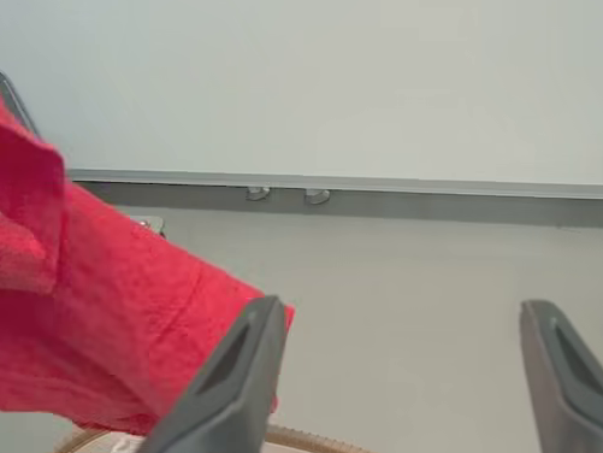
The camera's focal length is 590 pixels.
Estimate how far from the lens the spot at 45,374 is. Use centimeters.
Roughly 21.4 centimeters
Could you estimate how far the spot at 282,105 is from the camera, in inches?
Roughly 29.4 inches
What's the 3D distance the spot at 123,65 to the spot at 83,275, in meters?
Roughly 0.632 meters
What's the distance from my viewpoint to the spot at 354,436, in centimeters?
Roughly 56.8 centimeters
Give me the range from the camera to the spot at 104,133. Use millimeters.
Roughly 869 millimeters
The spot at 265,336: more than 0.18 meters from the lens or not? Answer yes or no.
No
